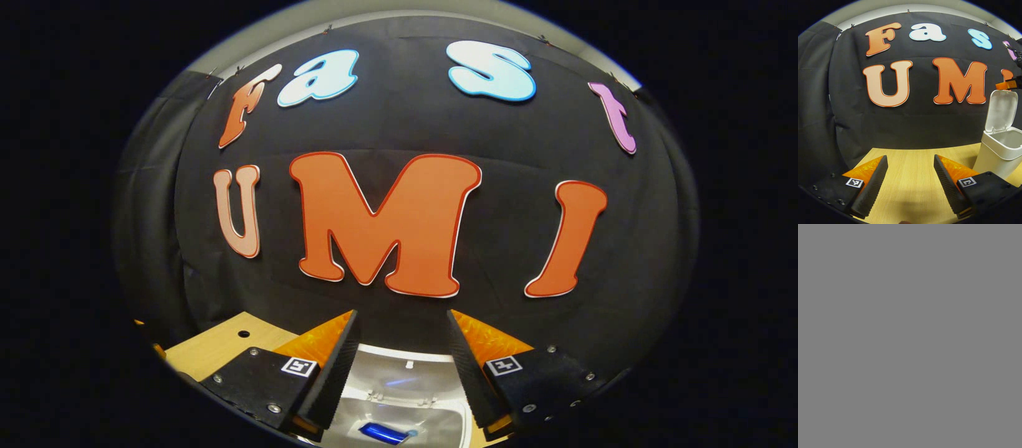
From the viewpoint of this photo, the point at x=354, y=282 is 36.5 centimeters away.
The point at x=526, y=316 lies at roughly 31.8 centimeters from the camera.
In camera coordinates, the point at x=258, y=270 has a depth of 43.0 centimeters.
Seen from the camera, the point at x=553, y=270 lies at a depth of 28.1 centimeters.
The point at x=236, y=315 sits 51.2 centimeters from the camera.
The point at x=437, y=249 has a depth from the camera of 31.1 centimeters.
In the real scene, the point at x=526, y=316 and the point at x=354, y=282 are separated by 34.3 centimeters, point to point.
